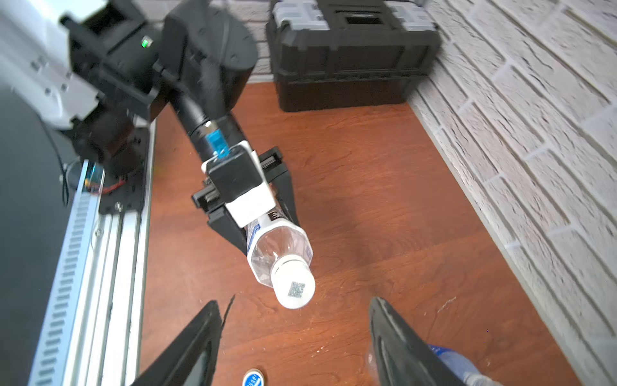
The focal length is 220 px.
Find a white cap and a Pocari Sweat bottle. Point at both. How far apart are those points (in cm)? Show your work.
White cap: at (292, 278), depth ≈ 15.1 cm
Pocari Sweat bottle: at (279, 251), depth ≈ 16.8 cm
Offset across the image ≈ 1.6 cm
Depth offset = 16.8 − 15.1 = 1.7 cm
Distance = √(offset across the image² + depth offset²) = √(1.6² + 1.7²) = 2.3 cm
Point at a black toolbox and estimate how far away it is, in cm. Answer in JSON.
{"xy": [354, 51], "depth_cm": 47.9}
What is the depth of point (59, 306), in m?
0.333
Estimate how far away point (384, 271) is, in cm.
42.3
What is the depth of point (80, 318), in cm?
33.0
